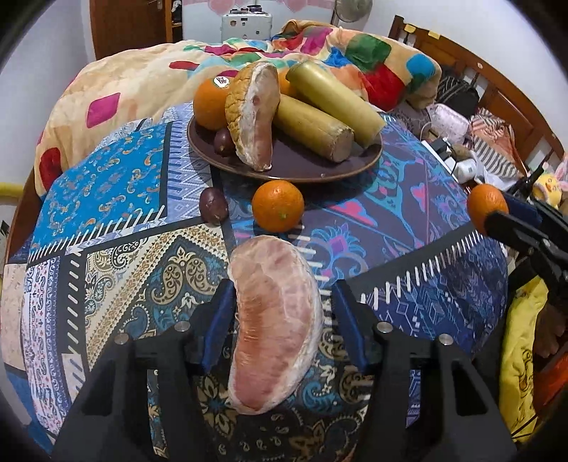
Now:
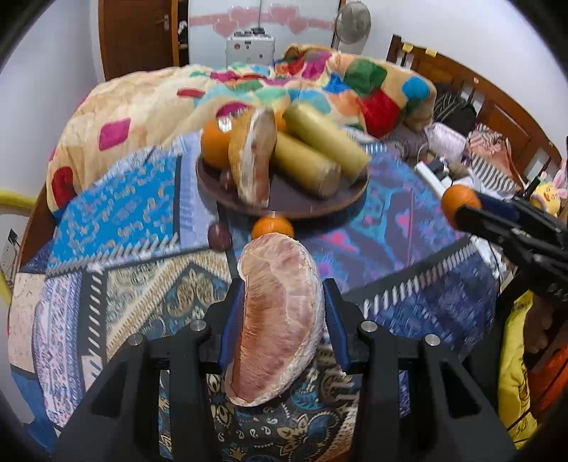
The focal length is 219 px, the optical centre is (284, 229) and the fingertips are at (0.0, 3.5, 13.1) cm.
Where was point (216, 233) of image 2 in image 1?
[209, 202]
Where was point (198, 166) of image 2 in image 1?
[190, 129]
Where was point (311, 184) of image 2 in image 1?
[321, 146]
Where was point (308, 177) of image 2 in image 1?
[318, 138]
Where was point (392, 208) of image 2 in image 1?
[407, 181]
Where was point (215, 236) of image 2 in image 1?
[208, 206]
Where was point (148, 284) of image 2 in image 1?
[130, 267]
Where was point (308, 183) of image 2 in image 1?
[318, 144]
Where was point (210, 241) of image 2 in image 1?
[202, 211]
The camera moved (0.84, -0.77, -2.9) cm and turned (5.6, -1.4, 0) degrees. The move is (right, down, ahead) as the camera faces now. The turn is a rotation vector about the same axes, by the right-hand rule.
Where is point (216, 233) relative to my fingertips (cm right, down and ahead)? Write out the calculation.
Match in image 1: (209, 202)
Lens distortion: small
With the camera's turn undone = (209, 202) rotated by (-5.6, 1.4, 0) degrees = (215, 224)
Shift in y = 224 - 233 = -9 px, too small to triangulate
Depth: about 17.2 cm
Right of the camera: about -5.6 cm
Down from the camera: about 0.4 cm
Offset = (right, down, depth) - fingertips = (-5.6, 0.4, 17.2) - (0.0, 3.5, 13.1) = (-5.6, -3.1, 4.1) cm
Between the fingers? no
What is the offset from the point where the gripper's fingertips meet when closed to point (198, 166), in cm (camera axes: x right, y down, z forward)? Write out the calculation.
Match in image 1: (190, 129)
Lens distortion: too large to triangulate
Depth: about 21.4 cm
Right of the camera: about -9.2 cm
Down from the camera: about -6.6 cm
Offset = (right, down, depth) - fingertips = (-9.2, -6.6, 21.4) - (0.0, 3.5, 13.1) = (-9.2, -10.1, 8.3) cm
Between the fingers? no
